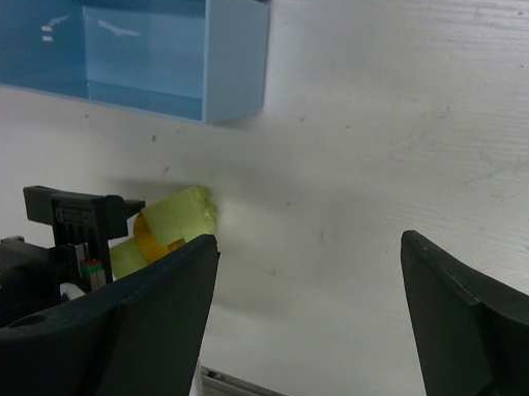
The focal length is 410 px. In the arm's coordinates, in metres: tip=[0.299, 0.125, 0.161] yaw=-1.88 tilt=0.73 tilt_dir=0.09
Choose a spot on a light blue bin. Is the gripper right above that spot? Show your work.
Light blue bin: at (236, 56)
Where the gripper would land: (382, 176)
Offset right in the image ≈ -0.078 m
Offset up in the image ≈ 0.077 m
Image right, in the arm's axes = (cos(yaw), sin(yaw)) = (cos(-1.88), sin(-1.88)) = (-0.304, -0.953)
Image up, in the arm's axes = (-sin(yaw), cos(yaw)) = (0.953, -0.304)
Move = offset right × image right + offset up × image up = -0.078 × (-0.304, -0.953) + 0.077 × (0.953, -0.304) = (0.097, 0.051) m
Goal = tip + move = (0.299, 0.125) + (0.097, 0.051) = (0.396, 0.176) m
Distance to move = √(0.097² + 0.051²) = 0.110 m
Lined up (within 0.02 m)? 0.110 ≥ 0.02, so no
